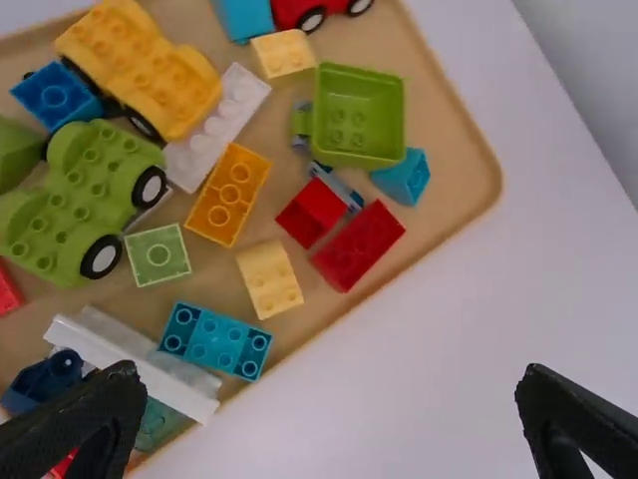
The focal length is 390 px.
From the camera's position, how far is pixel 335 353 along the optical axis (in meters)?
0.28

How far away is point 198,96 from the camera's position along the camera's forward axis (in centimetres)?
25.2

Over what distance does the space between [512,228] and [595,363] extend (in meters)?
0.14

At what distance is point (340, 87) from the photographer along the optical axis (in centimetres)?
27.9

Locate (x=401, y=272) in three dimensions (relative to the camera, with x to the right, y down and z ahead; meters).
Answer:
(0.057, 0.023, 0.300)

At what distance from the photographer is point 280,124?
0.966ft

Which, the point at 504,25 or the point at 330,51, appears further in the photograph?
the point at 504,25

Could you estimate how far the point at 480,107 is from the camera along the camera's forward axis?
352 millimetres

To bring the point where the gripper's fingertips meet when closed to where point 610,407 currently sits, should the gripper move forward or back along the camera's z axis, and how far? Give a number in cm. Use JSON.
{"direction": "back", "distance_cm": 2.5}

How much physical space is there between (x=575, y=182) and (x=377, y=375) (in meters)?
0.27

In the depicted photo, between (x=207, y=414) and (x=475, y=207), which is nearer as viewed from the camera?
(x=207, y=414)

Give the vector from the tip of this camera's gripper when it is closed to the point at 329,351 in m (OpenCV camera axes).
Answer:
(0.001, 0.044, 0.188)

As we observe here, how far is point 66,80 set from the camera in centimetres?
23.0

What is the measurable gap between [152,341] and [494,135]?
32.7 centimetres

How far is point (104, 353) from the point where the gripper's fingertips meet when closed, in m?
0.16

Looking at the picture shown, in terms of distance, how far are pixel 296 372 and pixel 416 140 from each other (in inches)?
8.21

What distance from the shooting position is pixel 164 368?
21.8 centimetres

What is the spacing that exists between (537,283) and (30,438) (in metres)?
0.36

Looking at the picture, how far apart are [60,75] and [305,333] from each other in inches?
8.78

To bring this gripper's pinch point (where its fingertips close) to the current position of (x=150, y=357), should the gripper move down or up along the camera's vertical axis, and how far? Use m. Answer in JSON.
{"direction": "down", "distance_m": 0.033}

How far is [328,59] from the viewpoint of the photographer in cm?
31.4

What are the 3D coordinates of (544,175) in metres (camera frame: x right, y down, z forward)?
(0.203, -0.064, 0.362)

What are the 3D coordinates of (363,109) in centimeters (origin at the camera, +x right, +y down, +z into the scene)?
(2.7, -10.0, 29.0)

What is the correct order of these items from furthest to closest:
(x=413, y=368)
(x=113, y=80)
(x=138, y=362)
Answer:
(x=413, y=368)
(x=113, y=80)
(x=138, y=362)

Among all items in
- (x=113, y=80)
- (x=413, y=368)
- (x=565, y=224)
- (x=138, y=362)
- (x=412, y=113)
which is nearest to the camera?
(x=138, y=362)

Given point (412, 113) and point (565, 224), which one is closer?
point (412, 113)

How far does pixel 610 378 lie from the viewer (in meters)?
0.35
